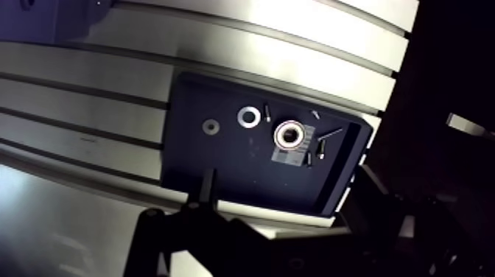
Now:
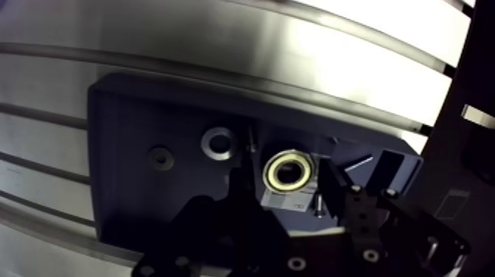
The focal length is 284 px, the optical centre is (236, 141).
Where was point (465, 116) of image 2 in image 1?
[450, 124]
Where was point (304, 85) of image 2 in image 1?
[299, 84]
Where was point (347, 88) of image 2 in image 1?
[324, 86]
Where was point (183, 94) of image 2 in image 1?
[231, 85]
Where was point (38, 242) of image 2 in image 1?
[98, 199]
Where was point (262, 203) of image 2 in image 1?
[272, 158]
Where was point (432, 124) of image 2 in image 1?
[383, 110]
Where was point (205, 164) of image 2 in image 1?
[239, 130]
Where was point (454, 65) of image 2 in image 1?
[397, 71]
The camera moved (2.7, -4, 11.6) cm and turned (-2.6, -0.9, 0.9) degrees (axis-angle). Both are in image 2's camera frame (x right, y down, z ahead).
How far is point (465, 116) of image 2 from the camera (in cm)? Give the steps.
Same point in image 1: (450, 124)
Lens distortion: too large to triangulate
Estimated depth: about 106.8 cm
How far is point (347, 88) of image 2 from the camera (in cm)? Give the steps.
Same point in image 1: (324, 86)
Lens distortion: too large to triangulate
Estimated depth: about 16.8 cm
